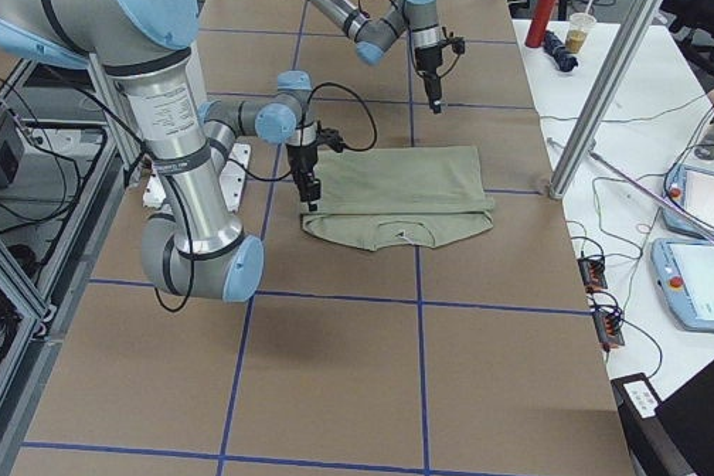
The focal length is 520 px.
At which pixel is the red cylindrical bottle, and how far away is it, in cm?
(546, 3), 194.5 cm
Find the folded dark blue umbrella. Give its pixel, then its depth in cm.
(553, 46), 203.0 cm
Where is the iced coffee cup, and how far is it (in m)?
(580, 26), 2.018 m
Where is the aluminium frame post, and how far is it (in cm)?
(643, 7), 102.5 cm
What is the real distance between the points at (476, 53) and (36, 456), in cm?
184.4
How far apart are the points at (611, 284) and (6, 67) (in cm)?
208.7
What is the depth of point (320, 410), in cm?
108.0
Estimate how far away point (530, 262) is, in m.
1.309
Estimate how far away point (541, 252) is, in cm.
132.9
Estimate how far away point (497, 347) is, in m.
1.168
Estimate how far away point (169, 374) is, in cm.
112.3
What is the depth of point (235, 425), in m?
1.058
